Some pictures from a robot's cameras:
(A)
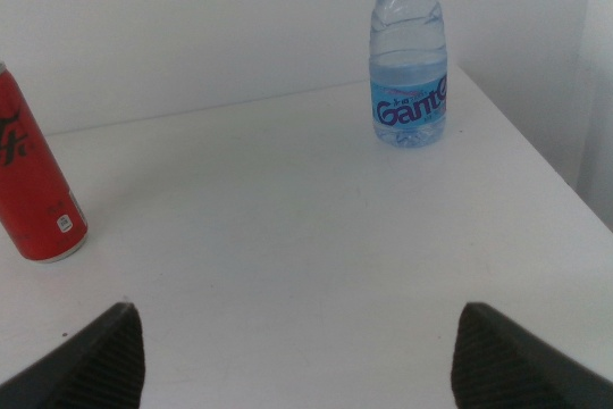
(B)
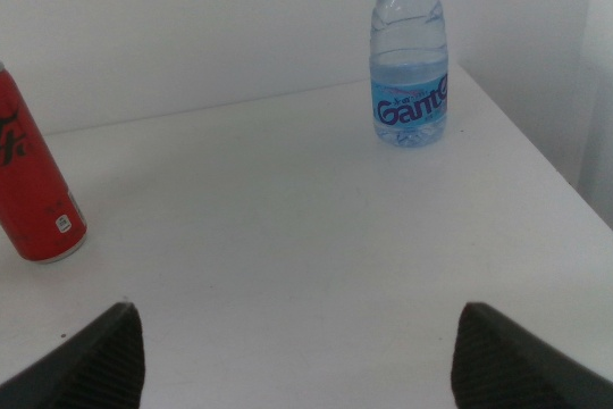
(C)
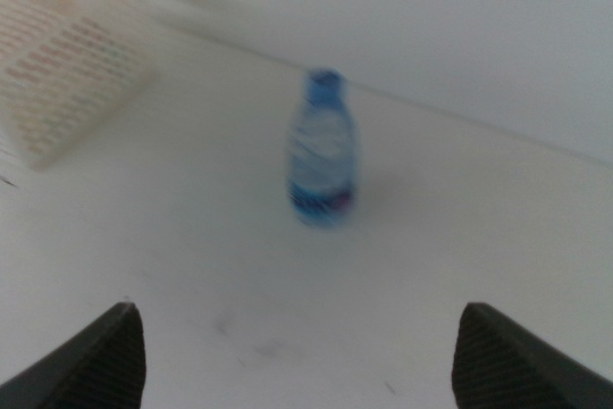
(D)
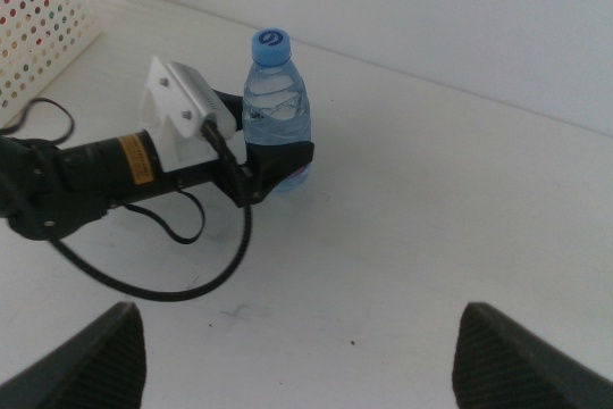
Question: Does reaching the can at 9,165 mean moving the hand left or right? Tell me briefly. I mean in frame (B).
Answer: Left, that's it.

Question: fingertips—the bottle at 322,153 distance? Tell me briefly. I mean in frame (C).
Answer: About 34.0 cm.

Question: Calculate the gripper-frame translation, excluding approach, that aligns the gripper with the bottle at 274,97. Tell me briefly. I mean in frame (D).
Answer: I'd say 0.6 cm to the left and 0.6 cm up.

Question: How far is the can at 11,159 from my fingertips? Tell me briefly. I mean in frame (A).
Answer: Approximately 32.0 cm.

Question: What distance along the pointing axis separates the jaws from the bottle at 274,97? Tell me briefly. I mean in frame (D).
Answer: Estimated 33.0 cm.

